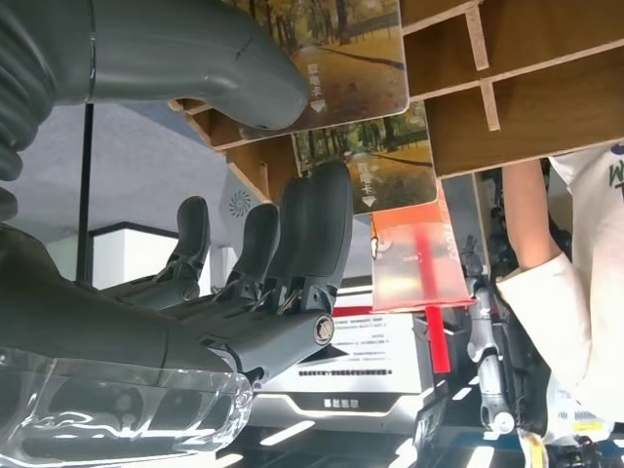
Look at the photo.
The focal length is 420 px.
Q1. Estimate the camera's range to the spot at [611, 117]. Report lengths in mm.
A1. 138 millimeters or so.

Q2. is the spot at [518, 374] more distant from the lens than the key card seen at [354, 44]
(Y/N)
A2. Y

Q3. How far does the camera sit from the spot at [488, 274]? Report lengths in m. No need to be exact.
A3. 1.89 meters, roughly.

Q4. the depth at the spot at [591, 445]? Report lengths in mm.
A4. About 1679 millimeters from the camera.

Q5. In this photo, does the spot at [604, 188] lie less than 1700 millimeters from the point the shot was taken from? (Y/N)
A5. Y

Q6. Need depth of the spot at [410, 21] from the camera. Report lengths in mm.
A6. Estimated at 117 millimeters.

